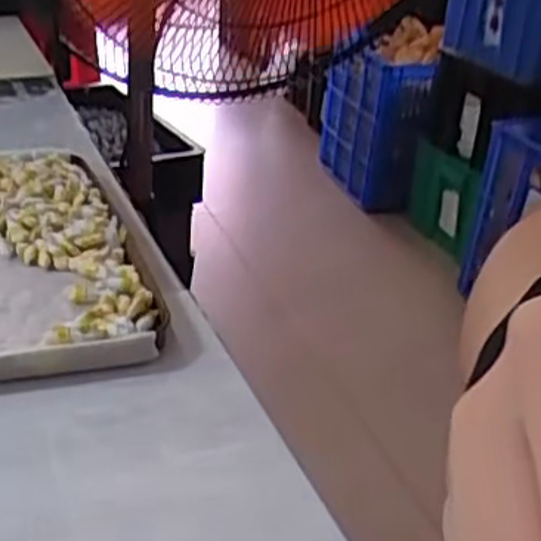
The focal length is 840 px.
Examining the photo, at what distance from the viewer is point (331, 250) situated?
6.332 feet

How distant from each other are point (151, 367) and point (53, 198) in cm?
15.7

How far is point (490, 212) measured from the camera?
1886mm

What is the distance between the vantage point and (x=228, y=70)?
0.83 meters

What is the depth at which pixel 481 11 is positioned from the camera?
6.739ft

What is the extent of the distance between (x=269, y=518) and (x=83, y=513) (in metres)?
0.06

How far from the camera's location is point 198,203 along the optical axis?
6.043 ft

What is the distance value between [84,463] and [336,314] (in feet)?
5.33

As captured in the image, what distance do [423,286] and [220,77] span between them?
1.27 m

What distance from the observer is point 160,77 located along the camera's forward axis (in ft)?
2.66

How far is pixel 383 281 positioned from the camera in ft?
6.40

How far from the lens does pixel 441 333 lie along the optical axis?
77.84 inches

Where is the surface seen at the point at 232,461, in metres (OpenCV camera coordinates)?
(-0.013, 0.068, 0.294)

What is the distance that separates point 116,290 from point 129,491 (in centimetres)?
13.1

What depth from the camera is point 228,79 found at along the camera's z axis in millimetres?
838

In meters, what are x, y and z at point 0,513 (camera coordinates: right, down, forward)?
(-0.088, 0.079, 0.257)

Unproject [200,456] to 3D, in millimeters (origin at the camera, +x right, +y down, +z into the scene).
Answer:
(-25, 66, 294)
